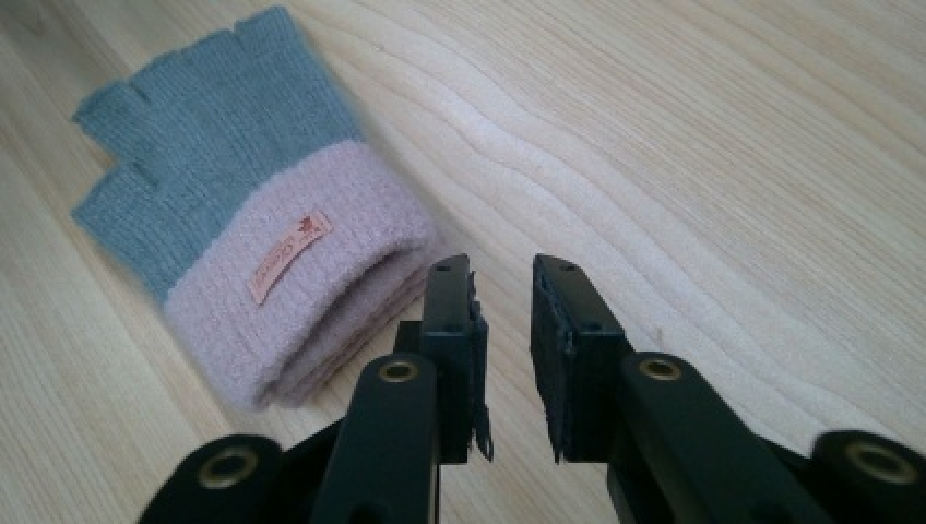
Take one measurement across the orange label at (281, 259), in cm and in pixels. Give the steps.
Physical size ≈ 3.0 cm
Endpoints: (251, 292), (322, 217)
Apparent size = √((322 - 251)² + (292 - 217)²) = 103 px
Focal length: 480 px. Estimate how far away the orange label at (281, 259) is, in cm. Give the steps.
Distance = focal length · physical size / apparent size = 480 · 3.0 / 103 = 14.0 cm
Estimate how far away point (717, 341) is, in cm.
15.9
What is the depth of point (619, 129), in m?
0.188
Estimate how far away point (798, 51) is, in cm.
19.3
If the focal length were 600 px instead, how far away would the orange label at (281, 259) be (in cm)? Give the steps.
Distance = focal length · physical size / apparent size = 600 · 3.0 / 103 = 17.5 cm
